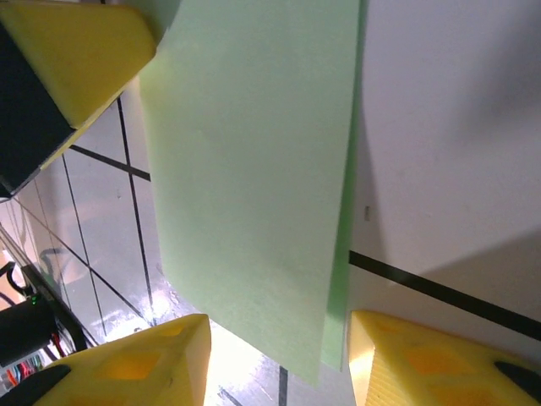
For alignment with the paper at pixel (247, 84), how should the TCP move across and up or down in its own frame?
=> Shift 0.009m to the left and 0.061m up.
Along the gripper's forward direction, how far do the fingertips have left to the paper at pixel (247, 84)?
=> 0.033m more.
